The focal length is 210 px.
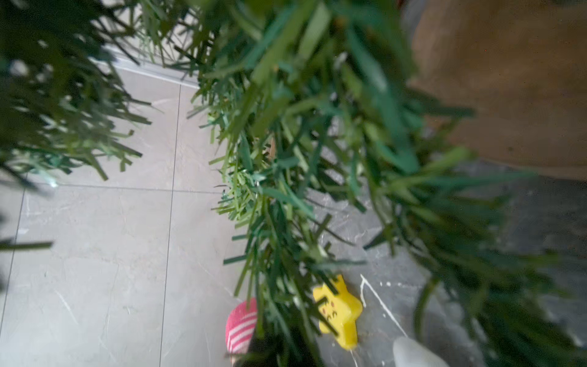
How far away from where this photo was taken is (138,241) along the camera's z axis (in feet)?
1.503

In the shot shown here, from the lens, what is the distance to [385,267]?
0.168m

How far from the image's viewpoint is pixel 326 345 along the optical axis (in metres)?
0.227

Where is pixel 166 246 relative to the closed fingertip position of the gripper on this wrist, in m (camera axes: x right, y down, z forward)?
(-0.273, 0.086, 0.386)

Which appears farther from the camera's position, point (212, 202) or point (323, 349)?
point (212, 202)

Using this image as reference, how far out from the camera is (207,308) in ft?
1.650

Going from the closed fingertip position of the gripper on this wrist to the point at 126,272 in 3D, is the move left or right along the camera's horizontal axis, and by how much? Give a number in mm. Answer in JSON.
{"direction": "left", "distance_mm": 337}

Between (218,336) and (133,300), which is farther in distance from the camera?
(218,336)

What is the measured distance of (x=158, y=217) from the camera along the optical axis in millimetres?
481

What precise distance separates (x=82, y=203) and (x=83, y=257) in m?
0.102

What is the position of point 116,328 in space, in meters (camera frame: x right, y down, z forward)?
(-0.344, 0.278, 0.423)

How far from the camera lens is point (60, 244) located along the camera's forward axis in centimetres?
40.2

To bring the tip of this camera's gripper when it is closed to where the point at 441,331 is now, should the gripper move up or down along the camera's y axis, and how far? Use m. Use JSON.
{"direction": "down", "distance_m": 0.038}

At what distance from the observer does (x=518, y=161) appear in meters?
0.105

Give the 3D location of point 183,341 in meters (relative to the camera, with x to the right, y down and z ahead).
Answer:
(-0.227, 0.338, 0.472)

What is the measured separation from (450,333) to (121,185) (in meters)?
0.574

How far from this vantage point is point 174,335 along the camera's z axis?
1.527 ft

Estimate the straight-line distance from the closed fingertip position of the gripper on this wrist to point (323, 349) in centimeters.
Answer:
19.1

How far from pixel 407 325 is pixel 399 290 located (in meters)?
0.022

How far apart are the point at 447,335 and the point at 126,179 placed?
0.574 m

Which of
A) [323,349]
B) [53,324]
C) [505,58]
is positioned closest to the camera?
[505,58]

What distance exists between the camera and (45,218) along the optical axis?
15.63 inches

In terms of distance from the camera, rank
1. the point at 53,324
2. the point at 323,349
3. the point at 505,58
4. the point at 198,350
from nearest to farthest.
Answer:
the point at 505,58
the point at 323,349
the point at 53,324
the point at 198,350

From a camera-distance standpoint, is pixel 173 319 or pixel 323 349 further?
pixel 173 319

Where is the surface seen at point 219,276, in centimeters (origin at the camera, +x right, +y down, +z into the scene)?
(-16.1, 22.1, 52.4)

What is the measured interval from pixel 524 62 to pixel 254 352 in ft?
0.566

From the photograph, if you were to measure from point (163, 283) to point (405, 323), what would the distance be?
49.7cm
